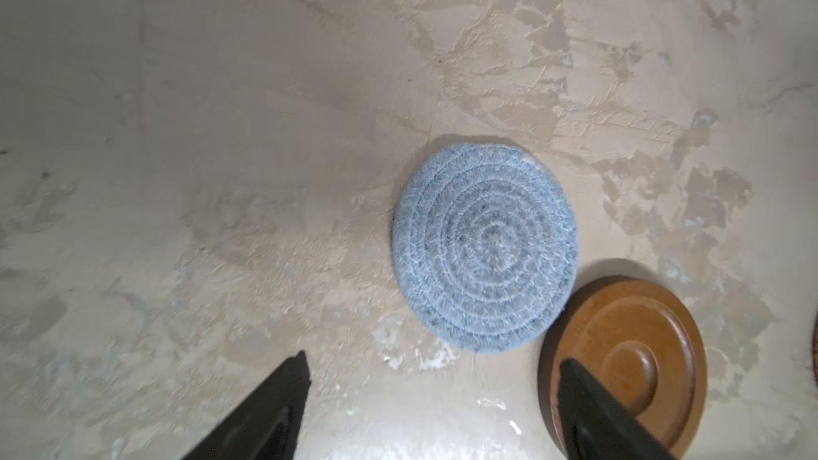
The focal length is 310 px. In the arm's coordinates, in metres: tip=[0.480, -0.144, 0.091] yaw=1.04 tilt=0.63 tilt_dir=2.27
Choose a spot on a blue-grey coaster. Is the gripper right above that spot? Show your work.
Blue-grey coaster: at (485, 231)
Where the gripper would land: (396, 322)
Offset right in the image: about 0.047 m
Offset up in the image: about 0.043 m
Image right, in the arm's axes = (cos(yaw), sin(yaw)) = (cos(1.04), sin(1.04)) = (0.506, 0.862)
Image up, in the arm's axes = (-sin(yaw), cos(yaw)) = (-0.862, 0.506)
Move = offset right * image right + offset up * image up = 0.047 * (0.506, 0.862) + 0.043 * (-0.862, 0.506) = (-0.013, 0.062) m
Target = tip + move = (0.480, -0.144) + (-0.013, 0.062) = (0.467, -0.082) m
Distance to move = sqrt((-0.013)^2 + 0.062^2) = 0.063 m
Lined up (within 0.02 m)? 0.063 >= 0.02, so no
